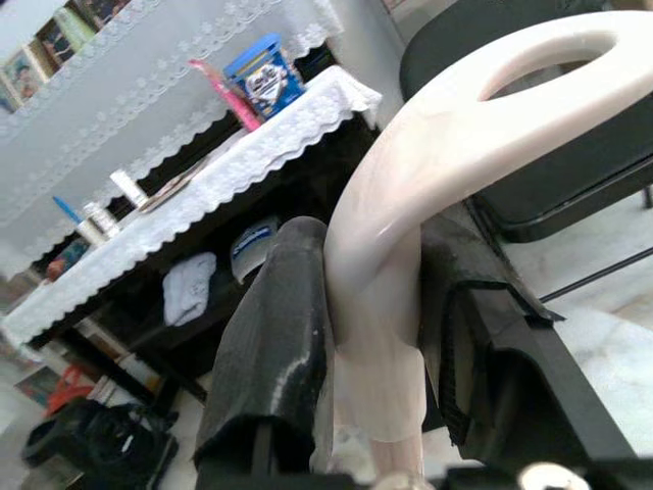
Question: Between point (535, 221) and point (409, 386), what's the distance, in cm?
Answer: 70.0

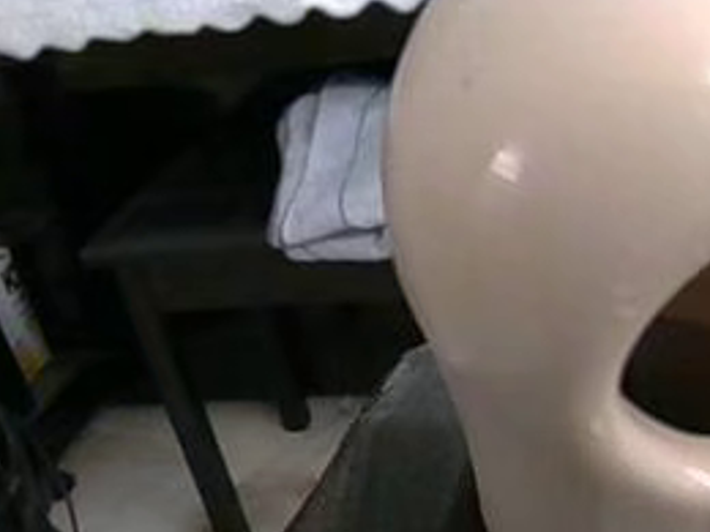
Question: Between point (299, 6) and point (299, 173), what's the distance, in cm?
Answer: 15.4

